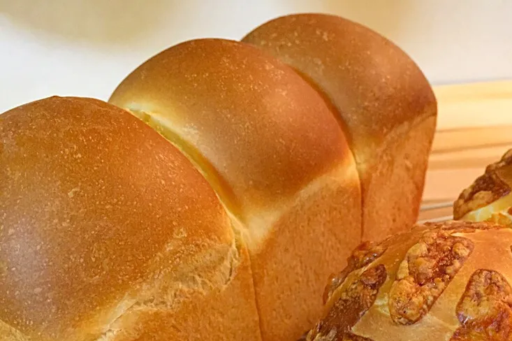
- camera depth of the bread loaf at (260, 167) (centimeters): 38.5
